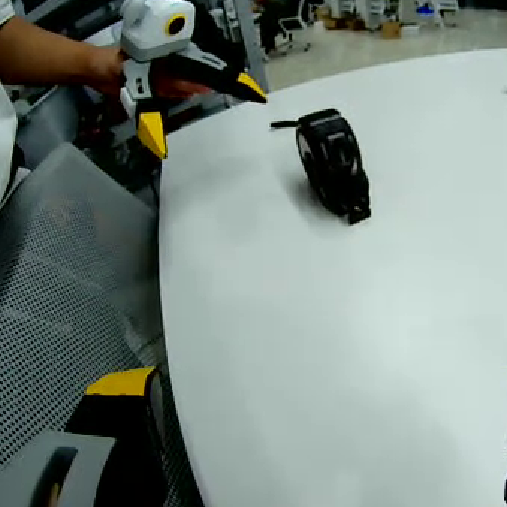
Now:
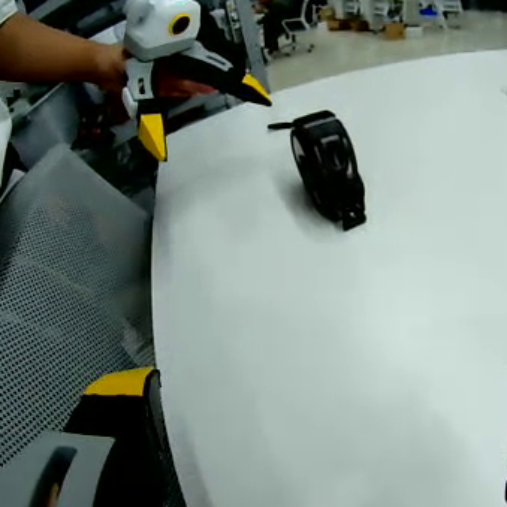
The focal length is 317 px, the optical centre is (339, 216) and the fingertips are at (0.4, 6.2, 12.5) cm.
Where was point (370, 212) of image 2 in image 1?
[374, 207]
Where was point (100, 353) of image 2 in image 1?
[107, 351]
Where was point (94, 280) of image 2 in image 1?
[101, 277]
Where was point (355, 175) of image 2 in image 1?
[360, 172]
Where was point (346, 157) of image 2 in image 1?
[351, 154]
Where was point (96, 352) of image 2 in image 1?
[103, 349]
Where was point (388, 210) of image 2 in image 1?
[389, 207]
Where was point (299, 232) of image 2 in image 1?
[304, 227]
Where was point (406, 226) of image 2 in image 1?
[405, 225]
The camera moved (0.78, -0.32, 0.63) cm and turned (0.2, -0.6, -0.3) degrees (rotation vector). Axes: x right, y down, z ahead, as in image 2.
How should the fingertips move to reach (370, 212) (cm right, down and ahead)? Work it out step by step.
Same point in image 1: (374, 207)
Lens distortion: small
Without the rotation = (374, 207) rotated by (-0.2, 0.6, 0.3) degrees = (377, 208)
Shift in x = 377 − 370 = 7 px, too small to triangulate
Depth by eye ≈ 29.7 cm
Right of the camera = (x − centre x) × depth / focal length = (370 − 339) × 29.7 / 317 = 2.9 cm
Down from the camera = (y − centre y) × depth / focal length = (212 − 216) × 29.7 / 317 = -0.4 cm
From the fingertips = (right, down, depth) − fingertips = (2.9, -0.4, 29.7) − (0.4, 6.2, 12.5) = (2.5, -6.6, 17.2) cm
If I closed now, would that point be between the fingertips? no
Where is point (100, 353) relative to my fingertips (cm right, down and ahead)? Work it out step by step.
Same point in image 1: (107, 351)
Lens distortion: too large to triangulate
Depth by eye ≈ 19.0 cm
Right of the camera ≈ -19.8 cm
Down from the camera ≈ 11.4 cm
From the fingertips = (right, down, depth) − fingertips = (-19.8, 11.4, 19.0) − (0.4, 6.2, 12.5) = (-20.2, 5.2, 6.5) cm
If I closed now, would that point be between the fingertips? no
